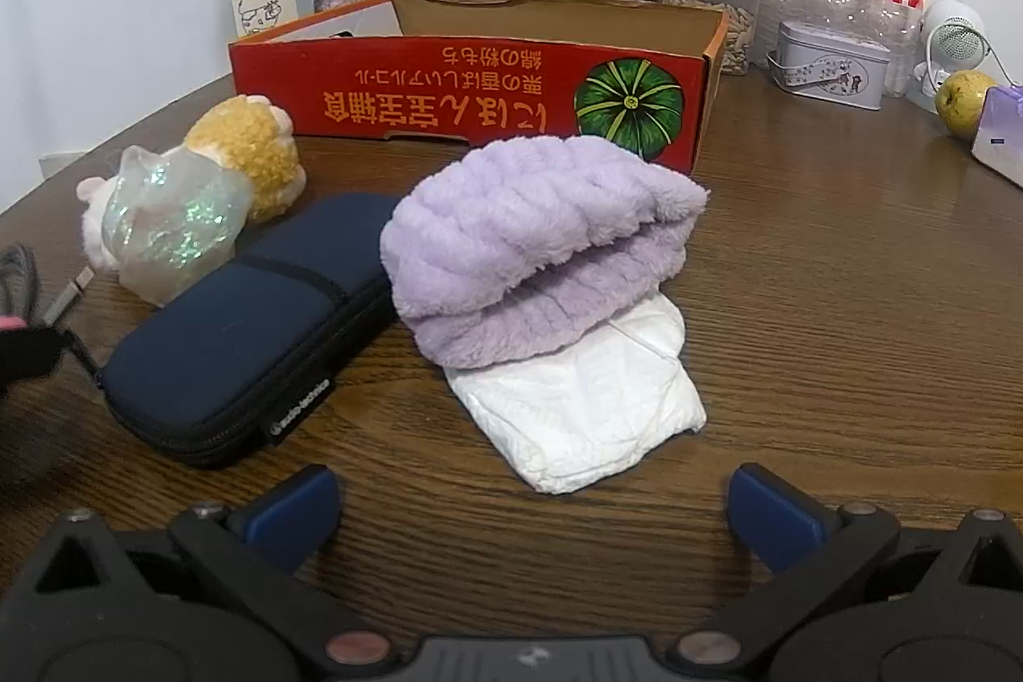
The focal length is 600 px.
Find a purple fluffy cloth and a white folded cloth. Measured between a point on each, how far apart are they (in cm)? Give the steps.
Purple fluffy cloth: pixel (536, 235), depth ≈ 15.9 cm
White folded cloth: pixel (592, 404), depth ≈ 16.3 cm
Offset in the image plane ≈ 4.8 cm
Depth offset = 16.3 − 15.9 = 0.4 cm
Total distance = √(offset in the image plane² + depth offset²) = √(4.8² + 0.4²) = 4.8 cm
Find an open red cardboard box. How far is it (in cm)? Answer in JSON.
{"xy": [455, 90], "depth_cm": 32.2}
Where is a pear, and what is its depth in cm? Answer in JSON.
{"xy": [962, 102], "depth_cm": 40.5}
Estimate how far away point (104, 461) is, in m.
0.16
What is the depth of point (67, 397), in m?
0.18
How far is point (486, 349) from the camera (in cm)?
17.2
